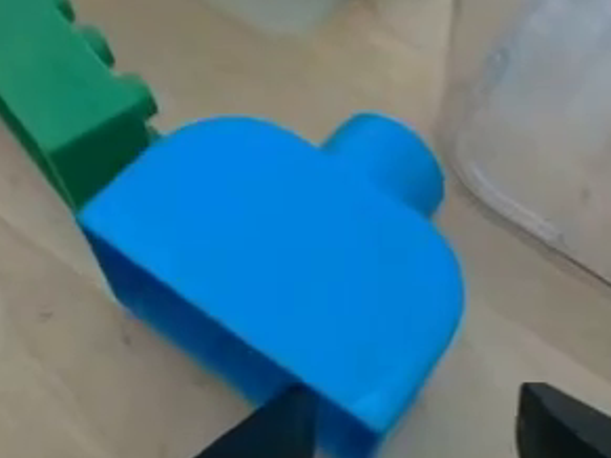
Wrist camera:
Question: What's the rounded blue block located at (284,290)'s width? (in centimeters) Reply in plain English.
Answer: Approximately 6.3 centimetres.

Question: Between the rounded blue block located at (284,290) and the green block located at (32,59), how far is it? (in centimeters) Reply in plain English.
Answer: My estimate is 7.0 centimetres.

